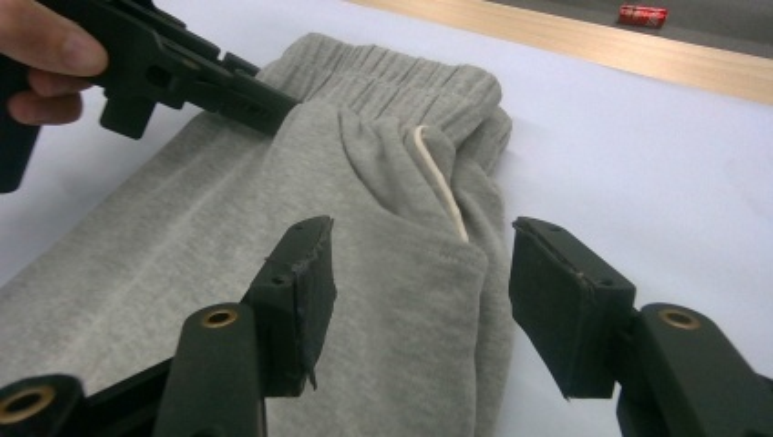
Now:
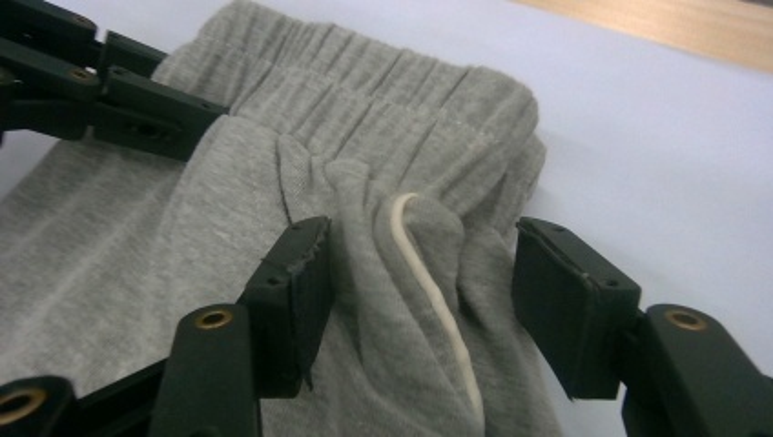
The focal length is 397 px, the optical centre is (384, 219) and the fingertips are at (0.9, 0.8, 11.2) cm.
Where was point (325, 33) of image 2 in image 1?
[369, 50]
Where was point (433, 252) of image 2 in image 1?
[438, 157]
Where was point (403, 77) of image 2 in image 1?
[419, 73]
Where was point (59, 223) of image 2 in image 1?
[191, 169]
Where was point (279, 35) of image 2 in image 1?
[338, 54]
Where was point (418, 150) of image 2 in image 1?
[429, 109]
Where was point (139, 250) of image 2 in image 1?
[247, 183]
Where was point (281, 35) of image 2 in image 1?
[339, 54]
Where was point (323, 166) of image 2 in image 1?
[369, 123]
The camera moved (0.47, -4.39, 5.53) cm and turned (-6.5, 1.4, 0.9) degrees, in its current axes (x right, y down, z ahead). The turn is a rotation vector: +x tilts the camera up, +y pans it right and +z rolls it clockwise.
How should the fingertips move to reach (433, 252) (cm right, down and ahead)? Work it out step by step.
Match in image 1: (438, 157)
Lens distortion: small
Without the rotation = (438, 157) rotated by (6.5, -1.4, -0.9) degrees = (428, 109)
Parallax in y = 109 − 252 = -143 px
Pixels from centre = 109 − 219 = -110 px
Depth = (focal length × move down − pixels from centre × move ahead) / parallax = (397 × (-4.39) − (-110) × 5.53) / (-143) = (-1742.83 − (-608.3)) / (-143) = -1134.53 / (-143) = 7.9 cm
Right of the camera = (x − centre x) × depth / focal length = (433 − 384) × 7.9 / 397 = 1.0 cm
Down from the camera = (y − centre y) × depth / focal length = (252 − 219) × 7.9 / 397 = 0.7 cm
Offset = (right, down, depth) − fingertips = (1.0, 0.7, 7.9) − (0.9, 0.8, 11.2) = (0.1, -0.1, -3.3) cm
Would the fingertips close on that exact spot? maybe
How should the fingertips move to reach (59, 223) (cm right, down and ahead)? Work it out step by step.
Match in image 1: (191, 169)
Lens distortion: small
Without the rotation = (191, 169) rotated by (6.5, -1.4, -0.9) degrees = (174, 125)
Parallax in x = 174 − 59 = 115 px
Pixels from centre = 174 − 384 = -210 px
Depth = (focal length × move right − pixels from centre × move ahead) / parallax = (397 × 0.47 − (-210) × 5.53) / 115 = (186.59 − (-1161.3)) / 115 = 1347.89 / 115 = 11.7 cm
Right of the camera = (x − centre x) × depth / focal length = (59 − 384) × 11.7 / 397 = -9.6 cm
Down from the camera = (y − centre y) × depth / focal length = (223 − 219) × 11.7 / 397 = 0.1 cm
Offset = (right, down, depth) − fingertips = (-9.6, 0.1, 11.7) − (0.9, 0.8, 11.2) = (-10.5, -0.7, 0.5) cm
Would the fingertips close on that exact spot? no
